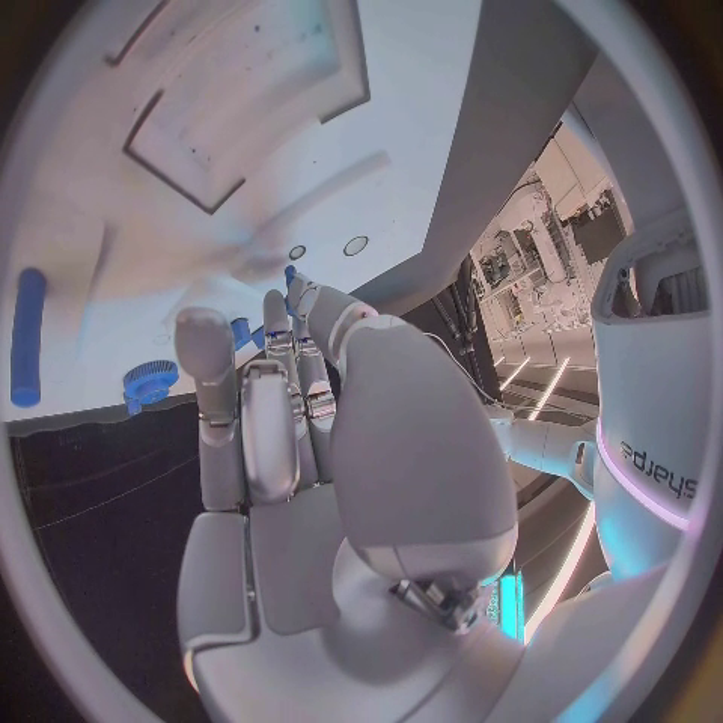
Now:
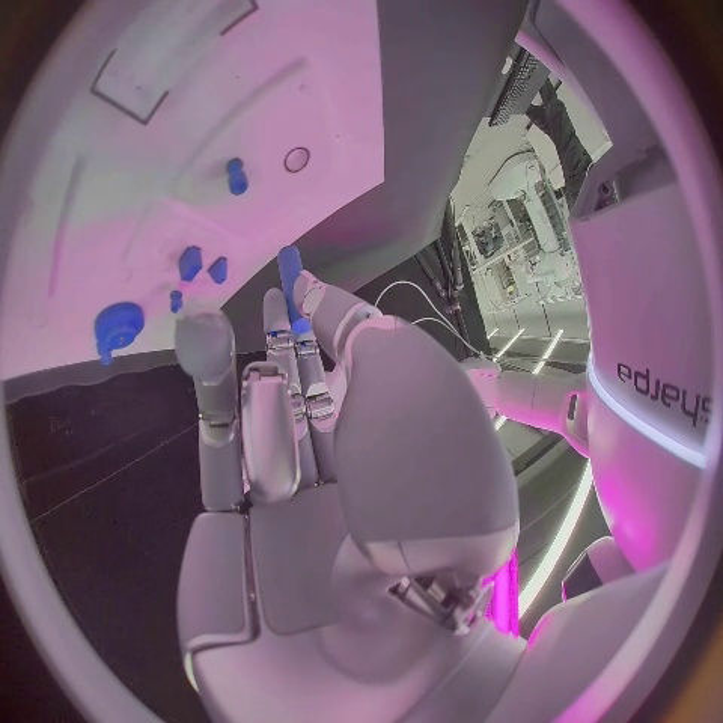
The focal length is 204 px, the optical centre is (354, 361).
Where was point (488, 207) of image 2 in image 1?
[495, 237]
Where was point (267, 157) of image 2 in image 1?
[329, 243]
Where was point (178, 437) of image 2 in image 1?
[190, 462]
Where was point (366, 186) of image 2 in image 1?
[406, 256]
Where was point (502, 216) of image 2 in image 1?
[509, 245]
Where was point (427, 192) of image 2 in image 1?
[454, 252]
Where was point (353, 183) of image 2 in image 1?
[395, 255]
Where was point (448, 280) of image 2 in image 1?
[462, 323]
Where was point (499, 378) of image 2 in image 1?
[512, 426]
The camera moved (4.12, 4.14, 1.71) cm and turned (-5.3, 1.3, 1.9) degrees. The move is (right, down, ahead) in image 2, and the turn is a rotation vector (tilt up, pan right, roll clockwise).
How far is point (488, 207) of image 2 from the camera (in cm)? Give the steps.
Match in image 1: (495, 237)
Lens distortion: too large to triangulate
Estimated depth ≈ 246.0 cm
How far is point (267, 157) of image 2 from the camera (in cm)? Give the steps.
Match in image 1: (329, 243)
Lens distortion: too large to triangulate
Estimated depth ≈ 11.6 cm
